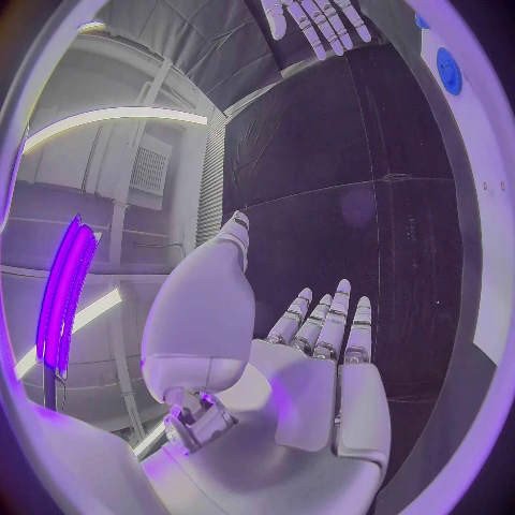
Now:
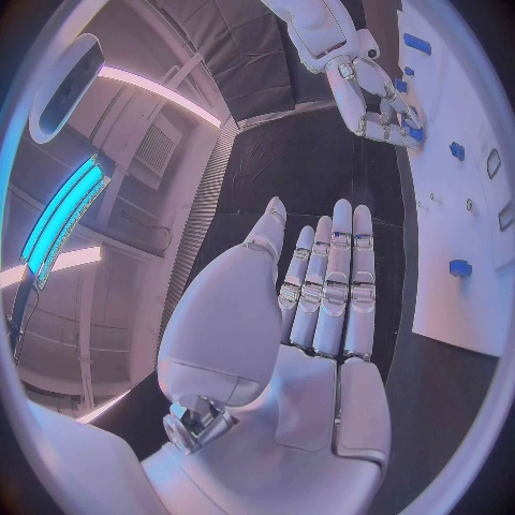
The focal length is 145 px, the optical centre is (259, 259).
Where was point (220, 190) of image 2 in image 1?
[222, 188]
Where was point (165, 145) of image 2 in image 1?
[158, 162]
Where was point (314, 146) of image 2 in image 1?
[314, 109]
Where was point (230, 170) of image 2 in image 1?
[228, 164]
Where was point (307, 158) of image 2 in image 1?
[309, 124]
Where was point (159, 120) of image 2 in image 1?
[145, 141]
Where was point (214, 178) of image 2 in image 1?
[213, 178]
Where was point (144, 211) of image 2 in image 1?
[153, 235]
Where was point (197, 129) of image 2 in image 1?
[186, 134]
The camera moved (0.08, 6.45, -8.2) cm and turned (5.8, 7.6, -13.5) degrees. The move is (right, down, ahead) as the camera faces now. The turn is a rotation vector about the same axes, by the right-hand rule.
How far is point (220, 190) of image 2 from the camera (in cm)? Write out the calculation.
Match in image 1: (222, 188)
Lens distortion: too large to triangulate
Depth by eye ≈ 120.0 cm
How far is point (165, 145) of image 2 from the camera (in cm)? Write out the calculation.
Match in image 1: (158, 162)
Lens distortion: too large to triangulate
Depth by eye ≈ 171.3 cm
